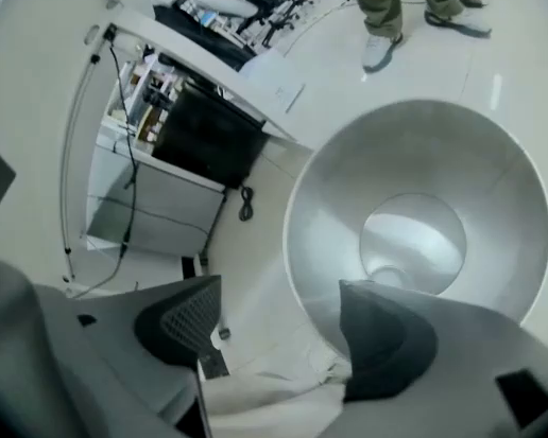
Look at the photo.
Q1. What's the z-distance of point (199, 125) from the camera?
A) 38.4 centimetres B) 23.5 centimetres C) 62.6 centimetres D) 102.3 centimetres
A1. C) 62.6 centimetres

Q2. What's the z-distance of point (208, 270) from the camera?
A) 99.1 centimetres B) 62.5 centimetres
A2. A) 99.1 centimetres

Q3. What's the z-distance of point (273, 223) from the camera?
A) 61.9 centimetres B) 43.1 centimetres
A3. A) 61.9 centimetres

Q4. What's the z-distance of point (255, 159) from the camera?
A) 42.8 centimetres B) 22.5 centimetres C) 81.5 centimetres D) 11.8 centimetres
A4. C) 81.5 centimetres

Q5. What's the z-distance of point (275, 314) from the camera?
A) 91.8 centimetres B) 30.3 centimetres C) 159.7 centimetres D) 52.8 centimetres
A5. D) 52.8 centimetres

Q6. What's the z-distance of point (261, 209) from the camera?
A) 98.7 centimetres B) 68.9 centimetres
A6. B) 68.9 centimetres

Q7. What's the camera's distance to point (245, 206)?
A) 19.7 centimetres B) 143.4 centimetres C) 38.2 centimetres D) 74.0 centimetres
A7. D) 74.0 centimetres

